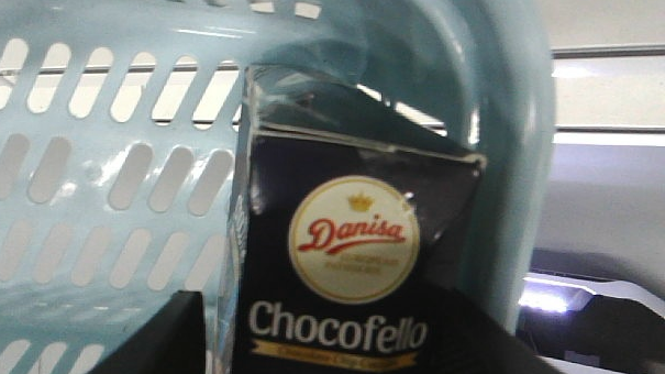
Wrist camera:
**Please estimate how far the basket lies ahead of the gripper tips along its pointing axis. Use centimetres. Digits only.**
11.9

**wrist view, how much up or down to line the jaws with the basket, in centimetres?**
up 4.4

**Left or right: which way must the jaws travel to line up with the basket?**
left

